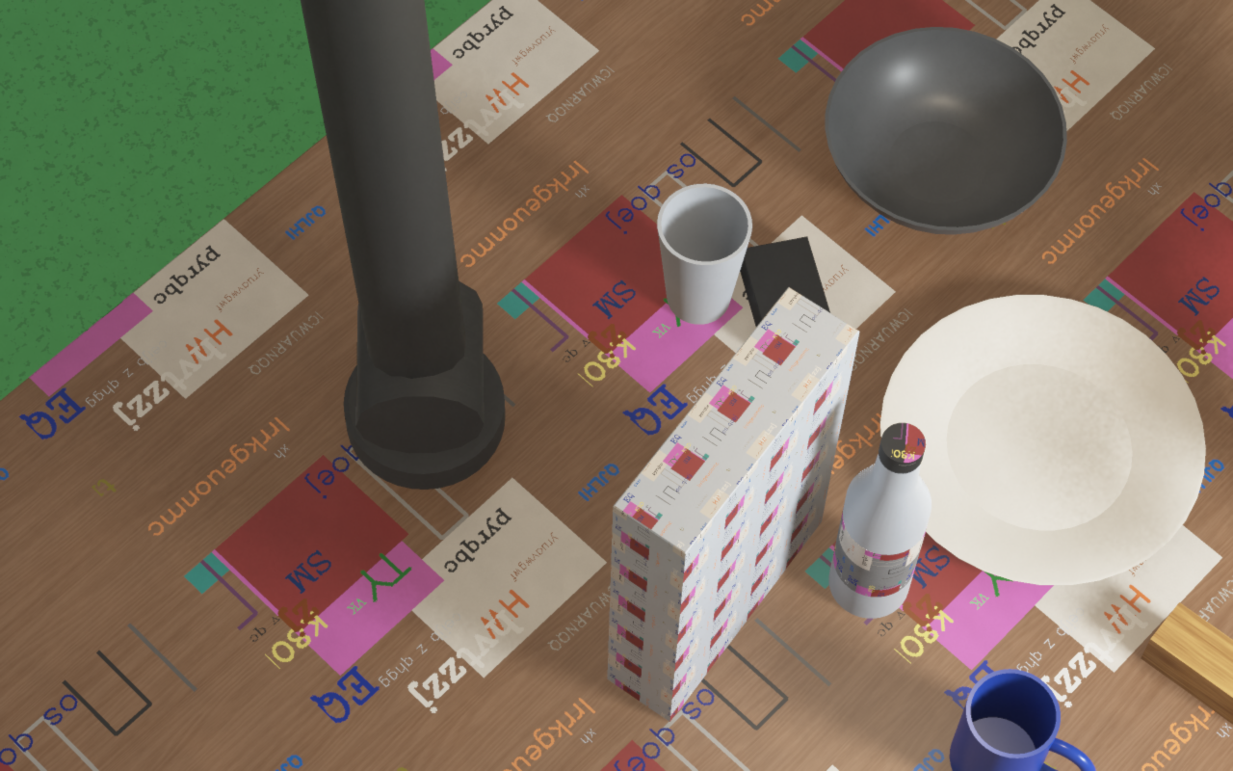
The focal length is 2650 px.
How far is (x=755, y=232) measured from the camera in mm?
2110

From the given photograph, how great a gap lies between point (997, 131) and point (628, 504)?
2.073 feet

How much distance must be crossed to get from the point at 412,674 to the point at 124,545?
24.0 centimetres

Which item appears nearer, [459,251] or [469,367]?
[469,367]

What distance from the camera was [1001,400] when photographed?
2039 millimetres

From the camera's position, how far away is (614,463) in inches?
79.28

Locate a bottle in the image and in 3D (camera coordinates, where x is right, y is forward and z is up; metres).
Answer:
[882,527], at (0.184, 1.827, -0.098)

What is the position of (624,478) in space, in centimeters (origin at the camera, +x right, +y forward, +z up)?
(0.6, 200.8, -7.0)

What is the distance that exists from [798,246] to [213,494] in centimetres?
49.1

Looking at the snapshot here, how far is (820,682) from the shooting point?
1.933 metres

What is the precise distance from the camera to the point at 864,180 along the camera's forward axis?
211.6cm

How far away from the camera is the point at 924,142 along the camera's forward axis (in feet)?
7.047

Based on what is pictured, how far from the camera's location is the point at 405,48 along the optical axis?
60.96 inches

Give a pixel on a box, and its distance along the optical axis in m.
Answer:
(726, 503), 1.674 m

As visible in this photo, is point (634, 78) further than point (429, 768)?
Yes

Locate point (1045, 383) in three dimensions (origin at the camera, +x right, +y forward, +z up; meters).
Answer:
(0.331, 2.047, 0.002)

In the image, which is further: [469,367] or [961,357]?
[961,357]

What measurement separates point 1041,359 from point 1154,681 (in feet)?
0.890

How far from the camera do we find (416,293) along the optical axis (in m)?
1.787
